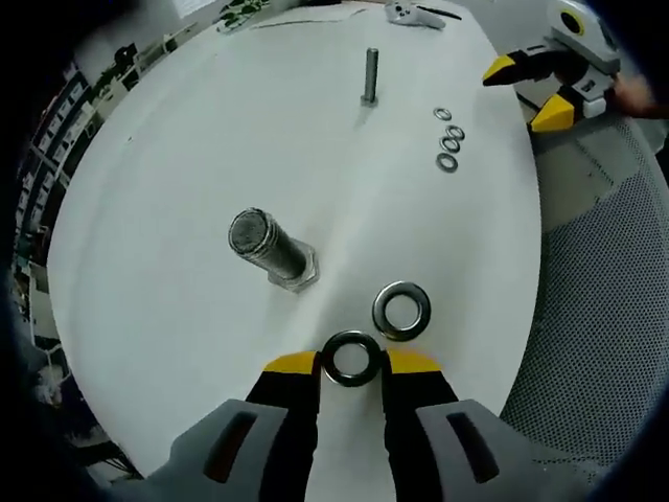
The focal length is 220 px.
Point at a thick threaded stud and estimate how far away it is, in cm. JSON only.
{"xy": [267, 246], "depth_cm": 7.5}
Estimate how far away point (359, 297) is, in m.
0.13
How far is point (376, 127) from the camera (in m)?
0.17
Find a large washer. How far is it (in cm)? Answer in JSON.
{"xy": [351, 359], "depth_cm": 12.4}
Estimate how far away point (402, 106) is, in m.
0.18
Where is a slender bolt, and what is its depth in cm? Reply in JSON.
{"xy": [370, 76], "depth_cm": 14.4}
